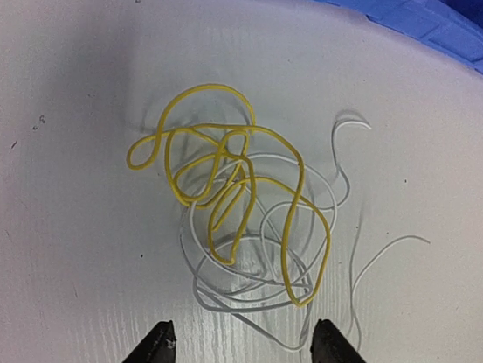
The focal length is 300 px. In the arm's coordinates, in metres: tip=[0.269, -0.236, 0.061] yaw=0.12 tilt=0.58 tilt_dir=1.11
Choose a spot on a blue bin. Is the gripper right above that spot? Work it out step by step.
Blue bin: at (477, 20)
Where the gripper would land: (206, 290)
Error right in the picture ≈ 0.237 m
Error up in the picture ≈ 0.209 m
Picture right, in the arm's axes = (cos(yaw), sin(yaw)) = (cos(0.12), sin(0.12)) = (0.993, 0.120)
Picture up, in the arm's axes = (-sin(yaw), cos(yaw)) = (-0.120, 0.993)
Move = error right * picture right + error up * picture up = 0.237 * (0.993, 0.120) + 0.209 * (-0.120, 0.993) = (0.210, 0.236) m
Goal = tip + move = (0.269, -0.236) + (0.210, 0.236) = (0.479, 0.000) m
Distance to move = sqrt(0.210^2 + 0.236^2) = 0.316 m
Lined up (within 0.02 m)? 0.316 >= 0.02, so no
